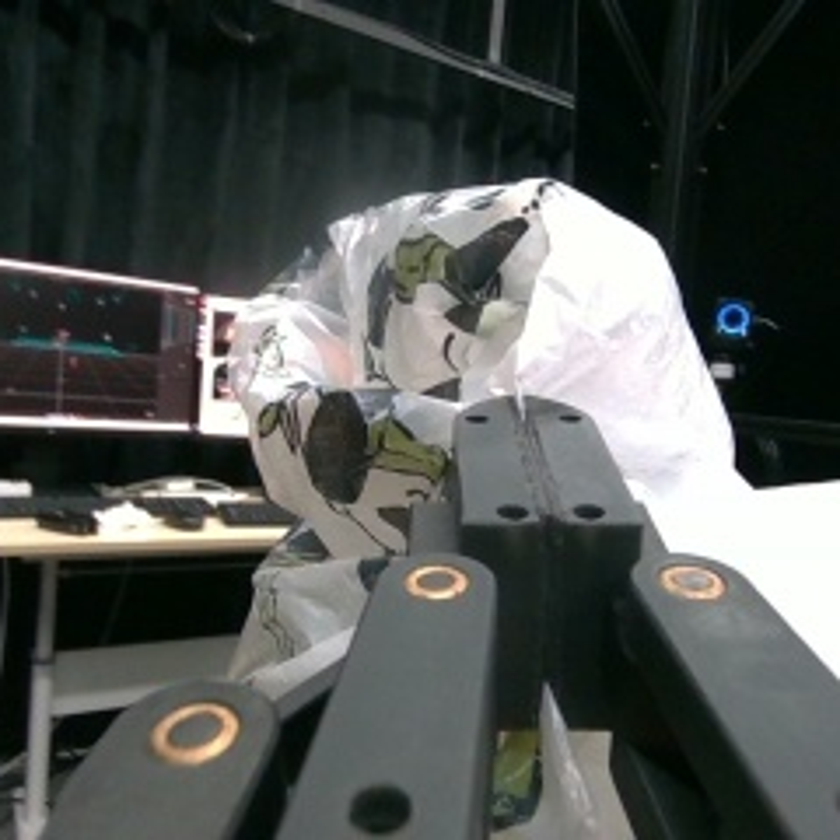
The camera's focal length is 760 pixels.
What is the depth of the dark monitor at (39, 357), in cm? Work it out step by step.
True span ≈ 33.5 cm
Edges: (37, 427), (43, 266)
Span in pixels = √((43 - 37)² + (427 - 266)²) = 161 px
Depth = focal length · true span / span in pixels = 760 · 33.5 / 161 = 158.1 cm
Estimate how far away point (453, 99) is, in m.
2.341
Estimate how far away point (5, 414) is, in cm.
154.4
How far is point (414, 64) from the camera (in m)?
2.246
